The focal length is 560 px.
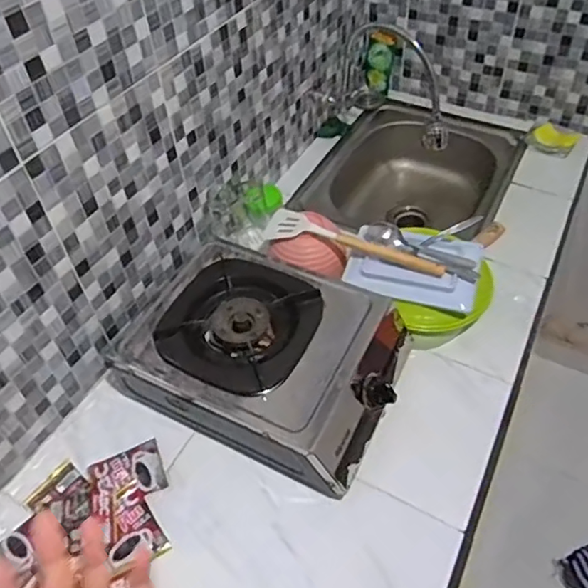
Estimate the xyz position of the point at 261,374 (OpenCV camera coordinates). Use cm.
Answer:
(-4.5, 11.0, 77.9)

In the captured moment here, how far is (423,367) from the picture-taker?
87.5 cm

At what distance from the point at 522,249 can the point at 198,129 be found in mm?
608

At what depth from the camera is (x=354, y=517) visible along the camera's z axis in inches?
29.76

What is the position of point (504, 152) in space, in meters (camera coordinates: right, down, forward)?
(0.461, -0.310, 1.212)

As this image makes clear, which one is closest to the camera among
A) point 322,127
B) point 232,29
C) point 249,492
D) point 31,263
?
point 31,263

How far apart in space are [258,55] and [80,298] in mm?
513

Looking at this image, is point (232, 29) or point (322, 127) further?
point (322, 127)

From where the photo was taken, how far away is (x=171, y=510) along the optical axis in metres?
0.765

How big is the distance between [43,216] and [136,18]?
0.278 m

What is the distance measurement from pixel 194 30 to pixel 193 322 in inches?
16.76

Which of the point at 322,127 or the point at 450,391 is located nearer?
the point at 450,391

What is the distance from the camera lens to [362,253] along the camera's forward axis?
935 millimetres

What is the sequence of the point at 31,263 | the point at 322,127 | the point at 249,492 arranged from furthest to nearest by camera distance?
the point at 322,127 > the point at 249,492 > the point at 31,263

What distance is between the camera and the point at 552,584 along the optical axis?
137.2 cm

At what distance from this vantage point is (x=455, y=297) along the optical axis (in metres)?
0.861

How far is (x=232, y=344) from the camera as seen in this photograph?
811 millimetres

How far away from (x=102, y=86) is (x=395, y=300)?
509 millimetres

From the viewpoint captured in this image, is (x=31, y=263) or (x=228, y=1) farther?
(x=228, y=1)

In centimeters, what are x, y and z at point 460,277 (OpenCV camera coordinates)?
(26.0, -2.7, 87.1)

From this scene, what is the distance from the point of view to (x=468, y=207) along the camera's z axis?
47.93 inches

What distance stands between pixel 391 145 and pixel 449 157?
165 millimetres

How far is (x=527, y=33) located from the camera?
3.764ft
